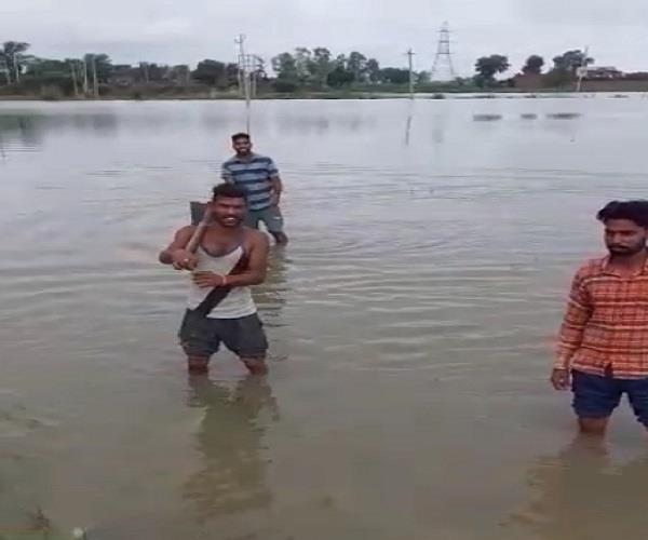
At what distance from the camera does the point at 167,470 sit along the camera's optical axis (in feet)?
16.8

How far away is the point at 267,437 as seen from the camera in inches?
220

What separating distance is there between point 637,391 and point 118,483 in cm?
277

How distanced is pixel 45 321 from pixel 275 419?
10.7 ft

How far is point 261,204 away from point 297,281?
143 cm

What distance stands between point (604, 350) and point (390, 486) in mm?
1326

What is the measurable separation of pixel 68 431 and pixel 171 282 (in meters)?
4.09

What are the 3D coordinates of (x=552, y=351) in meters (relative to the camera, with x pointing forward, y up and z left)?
(7.20, -0.63, -1.76)

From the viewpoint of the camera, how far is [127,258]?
10938 mm

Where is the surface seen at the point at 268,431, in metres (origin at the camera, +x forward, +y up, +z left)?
(5.68, -0.98, 0.34)

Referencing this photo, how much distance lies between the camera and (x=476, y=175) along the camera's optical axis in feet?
64.7

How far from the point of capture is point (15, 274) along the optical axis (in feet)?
33.1

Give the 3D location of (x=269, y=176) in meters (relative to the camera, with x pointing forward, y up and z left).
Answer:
(10.66, 1.07, 0.62)

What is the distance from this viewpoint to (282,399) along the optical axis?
20.3ft

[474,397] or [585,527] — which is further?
[474,397]

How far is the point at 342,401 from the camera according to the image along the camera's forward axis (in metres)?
6.14

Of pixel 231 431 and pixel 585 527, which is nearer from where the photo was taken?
pixel 585 527

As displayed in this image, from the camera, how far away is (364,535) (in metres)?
4.43

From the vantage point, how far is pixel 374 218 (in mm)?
13883

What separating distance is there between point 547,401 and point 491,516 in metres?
1.71
